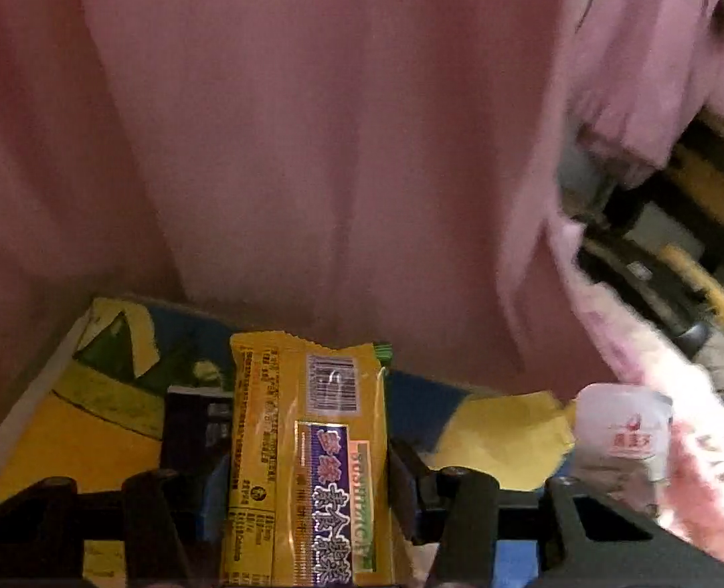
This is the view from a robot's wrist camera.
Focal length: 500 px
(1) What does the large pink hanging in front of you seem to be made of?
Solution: It seems to be made of fabric.
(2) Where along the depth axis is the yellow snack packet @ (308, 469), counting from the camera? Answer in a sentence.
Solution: The distance from the camera to the yellow snack packet @ (308, 469) is 12.3cm.
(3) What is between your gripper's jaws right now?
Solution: A yellow packet with a barcode
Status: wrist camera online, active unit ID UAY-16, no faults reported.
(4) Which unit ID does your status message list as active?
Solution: UAY-16
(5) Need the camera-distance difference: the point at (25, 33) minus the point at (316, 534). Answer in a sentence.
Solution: The front-to-back separation from the point at (316, 534) back to the point at (25, 33) is 8.6cm.
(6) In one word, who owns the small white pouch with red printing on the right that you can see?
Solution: I can't tell who owns it from a photo.
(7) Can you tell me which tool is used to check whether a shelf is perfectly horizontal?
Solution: A spirit level
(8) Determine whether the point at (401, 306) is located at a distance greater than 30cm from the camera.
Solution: yep
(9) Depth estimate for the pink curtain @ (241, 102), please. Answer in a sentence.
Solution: Relative to the camera, the pink curtain @ (241, 102) sits at a depth of 23.5cm.
